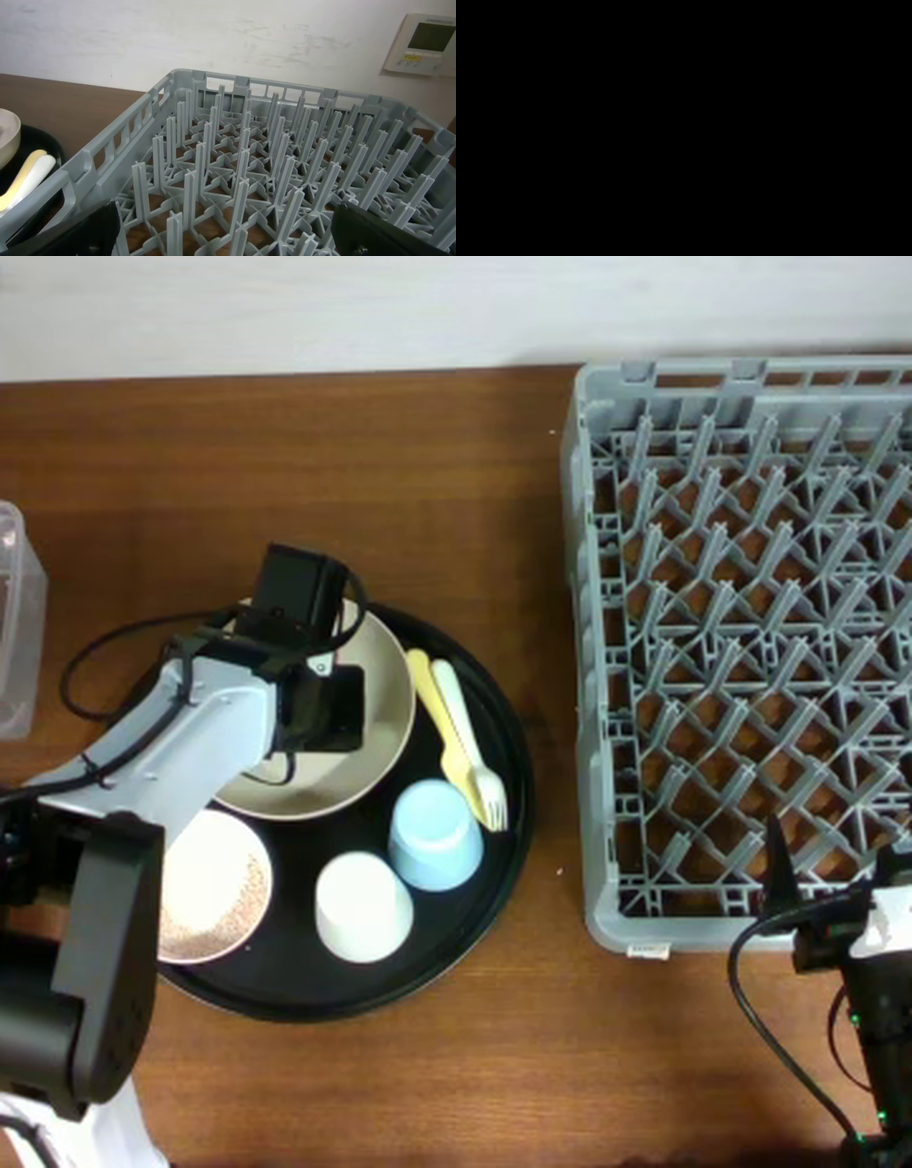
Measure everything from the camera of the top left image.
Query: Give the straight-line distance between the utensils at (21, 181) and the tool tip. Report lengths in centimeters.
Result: 33.6 cm.
